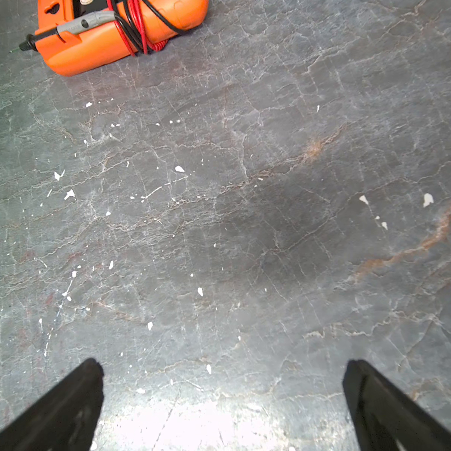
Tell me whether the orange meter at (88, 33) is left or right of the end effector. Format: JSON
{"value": "left"}
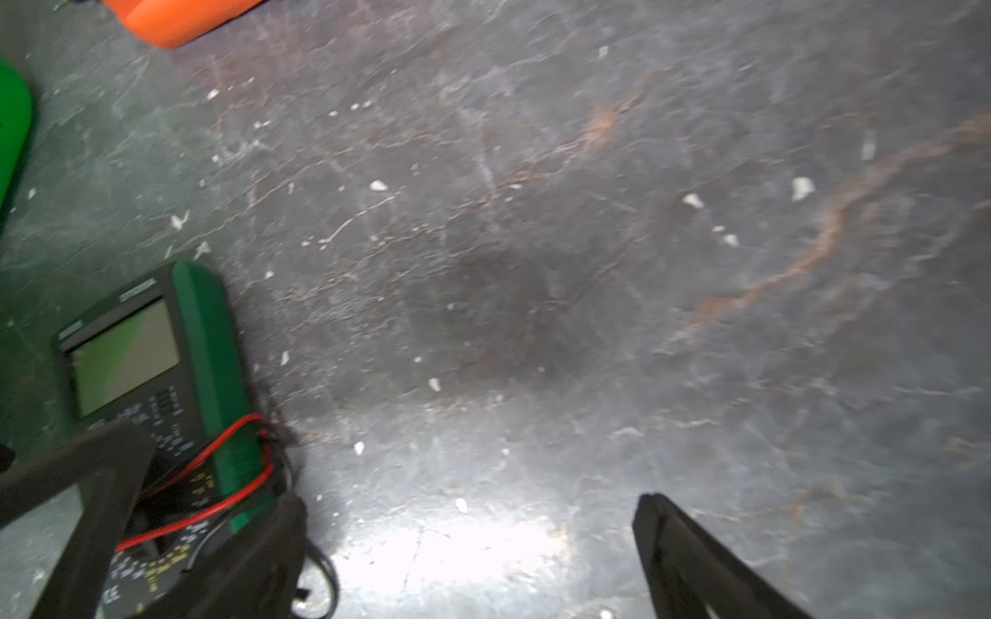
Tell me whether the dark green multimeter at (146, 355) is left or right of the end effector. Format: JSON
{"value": "left"}
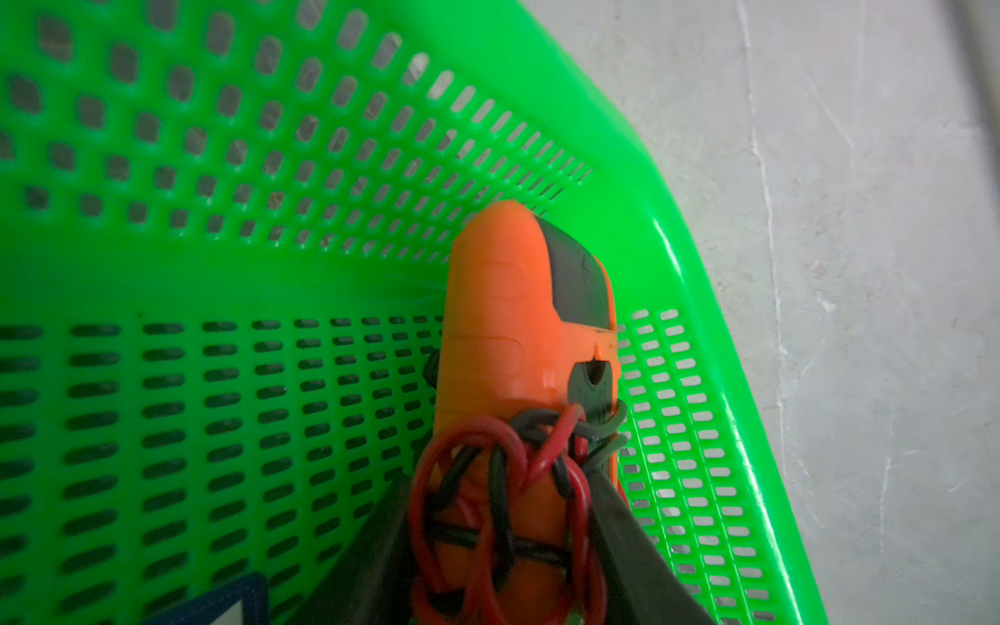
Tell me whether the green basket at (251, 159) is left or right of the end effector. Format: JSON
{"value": "left"}
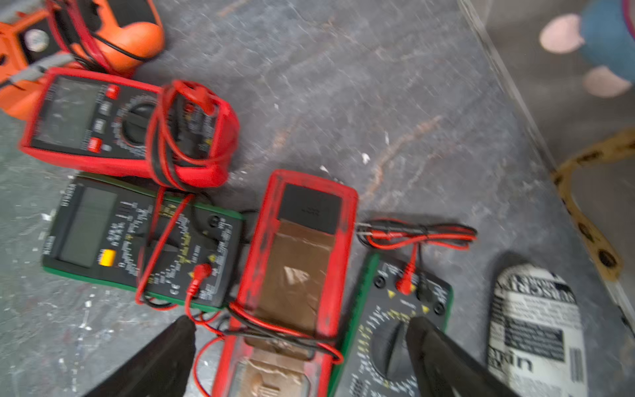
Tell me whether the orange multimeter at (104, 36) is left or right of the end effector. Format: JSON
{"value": "left"}
